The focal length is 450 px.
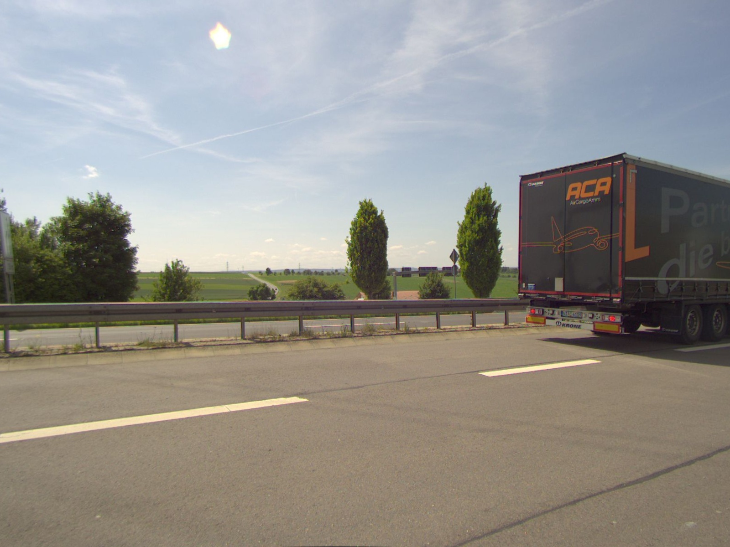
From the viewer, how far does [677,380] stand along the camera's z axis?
22.5 feet

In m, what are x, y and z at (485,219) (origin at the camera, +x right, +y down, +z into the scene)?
(9.21, -3.99, 35.17)

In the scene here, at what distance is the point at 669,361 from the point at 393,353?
501 centimetres

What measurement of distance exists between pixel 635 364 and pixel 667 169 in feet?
16.6

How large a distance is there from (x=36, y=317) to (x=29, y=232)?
108 feet

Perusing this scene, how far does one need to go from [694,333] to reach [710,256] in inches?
75.9

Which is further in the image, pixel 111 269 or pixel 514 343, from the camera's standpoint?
pixel 111 269

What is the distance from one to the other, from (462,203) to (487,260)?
510 centimetres

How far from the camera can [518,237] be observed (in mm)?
11590

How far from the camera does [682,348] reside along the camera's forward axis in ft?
33.0

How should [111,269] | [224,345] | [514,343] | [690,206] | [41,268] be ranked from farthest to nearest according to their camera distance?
[111,269] > [41,268] > [690,206] > [514,343] > [224,345]

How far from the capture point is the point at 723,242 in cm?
1222

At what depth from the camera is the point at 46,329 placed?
1277 cm

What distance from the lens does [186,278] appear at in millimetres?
39341

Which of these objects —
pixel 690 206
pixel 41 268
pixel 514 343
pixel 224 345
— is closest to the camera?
pixel 224 345

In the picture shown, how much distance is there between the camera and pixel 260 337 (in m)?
8.86

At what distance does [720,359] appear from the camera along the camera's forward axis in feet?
28.9

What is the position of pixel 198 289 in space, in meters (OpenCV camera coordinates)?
(-15.43, 1.38, 40.64)

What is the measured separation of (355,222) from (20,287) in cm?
2276

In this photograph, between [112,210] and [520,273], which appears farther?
[112,210]

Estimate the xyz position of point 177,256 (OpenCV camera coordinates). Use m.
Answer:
(-17.07, -1.45, 39.90)

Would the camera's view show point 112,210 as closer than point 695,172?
No

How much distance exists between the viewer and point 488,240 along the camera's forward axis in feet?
115
